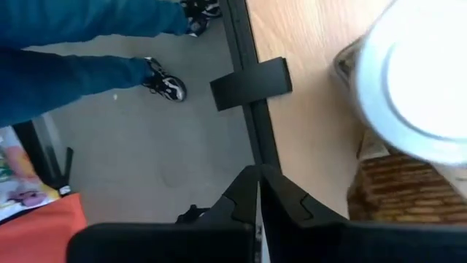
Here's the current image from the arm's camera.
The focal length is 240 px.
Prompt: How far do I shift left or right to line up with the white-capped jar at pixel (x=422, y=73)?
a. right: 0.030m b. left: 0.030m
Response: a

